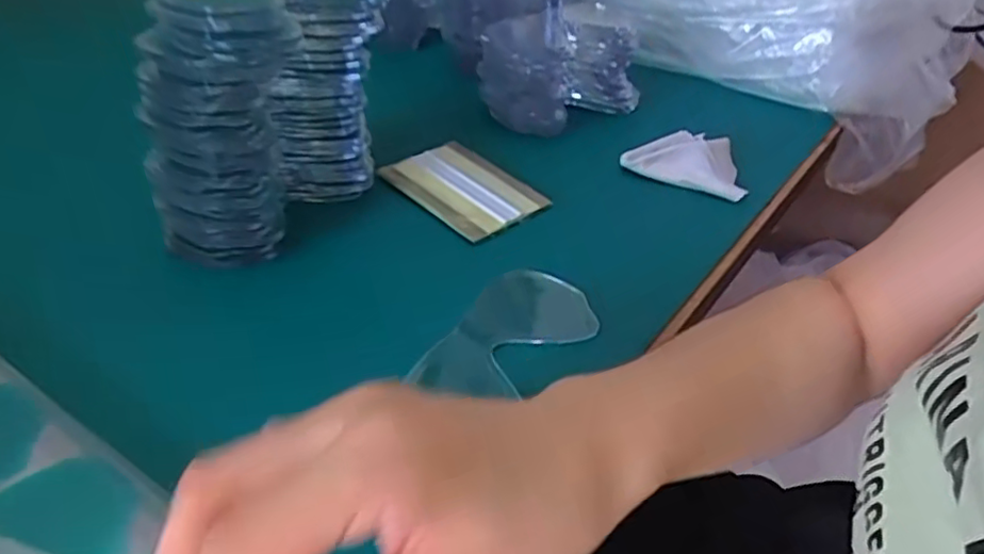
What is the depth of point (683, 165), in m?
0.506
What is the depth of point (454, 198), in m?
0.461
